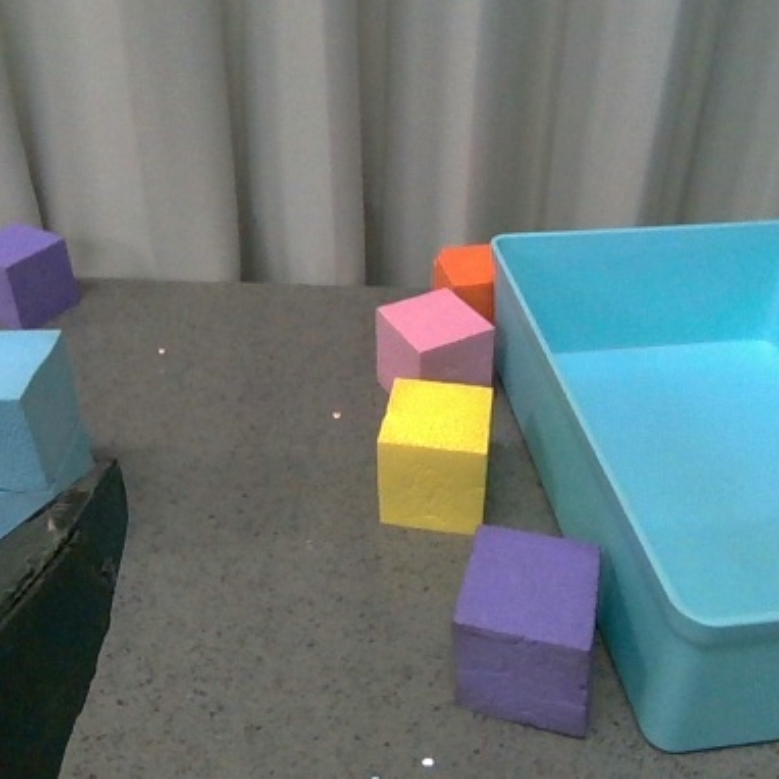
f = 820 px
Operator: Give me the side offset to the purple cube seen at (527, 625), measured from the fingertips. Round it.
Robot: Right 2 inches
Operator: What forward distance along the gripper's axis separates the fingertips from the purple cube seen at (527, 625)? Round it.
Robot: 6 inches
Operator: The purple cube seen at (527, 625): how far above or below the gripper axis, as the wrist camera sees it? Round it.
Robot: Down 9 inches
